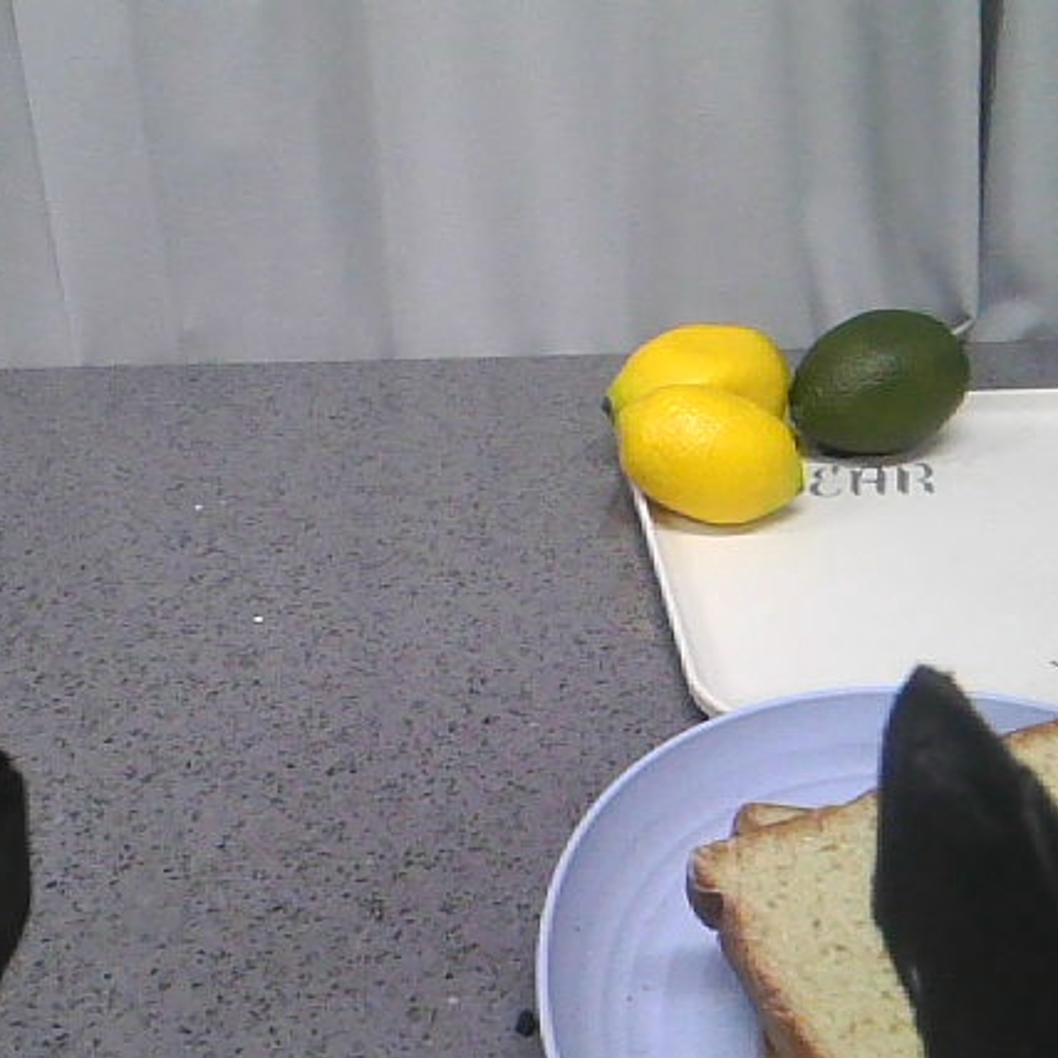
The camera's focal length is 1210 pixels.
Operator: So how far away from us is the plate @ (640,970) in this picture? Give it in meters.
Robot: roughly 0.314 meters
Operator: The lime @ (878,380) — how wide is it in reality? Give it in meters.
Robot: roughly 0.078 meters
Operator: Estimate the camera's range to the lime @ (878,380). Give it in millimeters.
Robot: roughly 550 millimeters
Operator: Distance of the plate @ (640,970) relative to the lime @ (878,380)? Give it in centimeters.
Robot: roughly 32.9 centimeters
